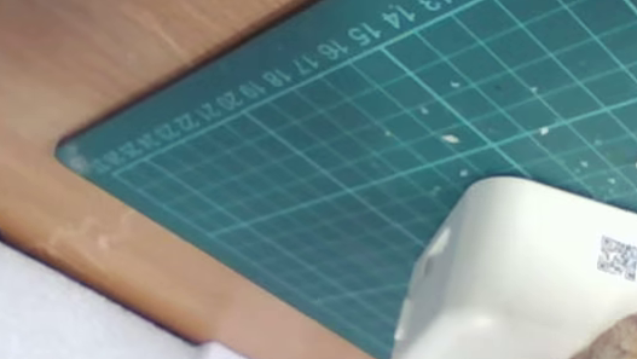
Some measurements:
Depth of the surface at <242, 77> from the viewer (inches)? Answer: about 13.3 in
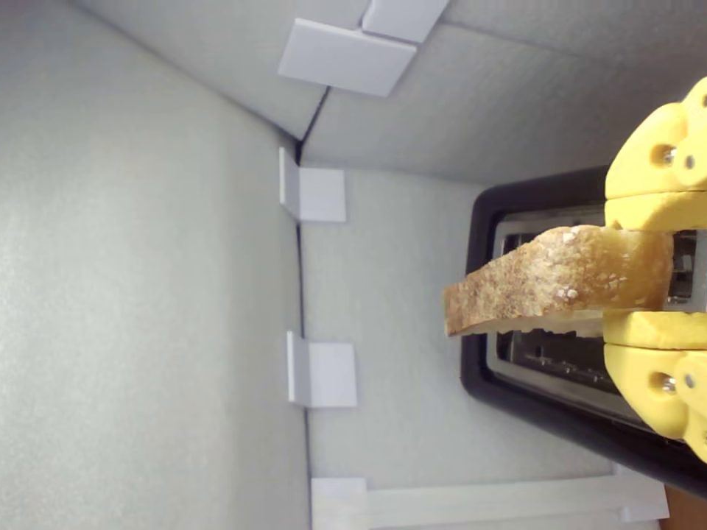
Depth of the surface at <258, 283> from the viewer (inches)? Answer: about 22.4 in
